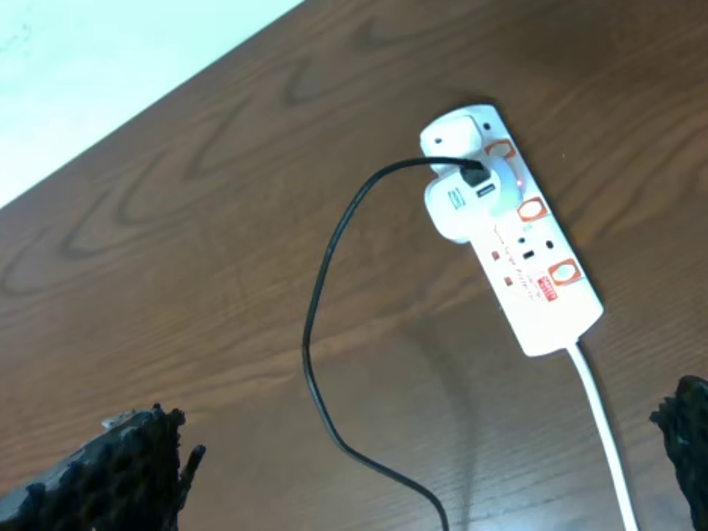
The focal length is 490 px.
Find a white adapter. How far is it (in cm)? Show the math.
Pixel: (490, 212)
Opposite edges: (517, 334), (595, 292)
Span in the image = √((595 - 517)² + (334 - 292)²) = 89 px
Real span ≈ 6.6 cm
Depth = focal length × real span / span in the image = 490 × 6.6 / 89 = 36.3 cm
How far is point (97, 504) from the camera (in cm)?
7.4
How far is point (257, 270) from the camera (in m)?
0.481
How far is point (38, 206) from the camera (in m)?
0.600
